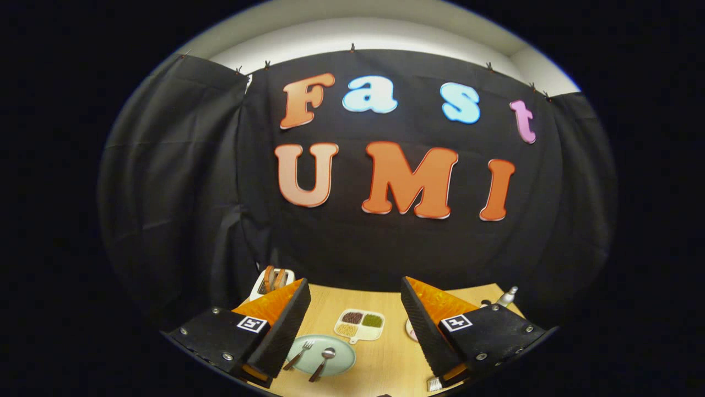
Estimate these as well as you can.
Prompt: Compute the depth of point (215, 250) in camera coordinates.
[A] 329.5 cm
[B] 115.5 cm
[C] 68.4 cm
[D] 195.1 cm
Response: [C]

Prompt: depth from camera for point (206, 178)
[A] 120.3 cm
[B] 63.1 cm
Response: [B]

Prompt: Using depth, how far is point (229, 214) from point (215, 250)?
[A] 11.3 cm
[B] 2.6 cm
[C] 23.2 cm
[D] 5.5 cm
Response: [C]

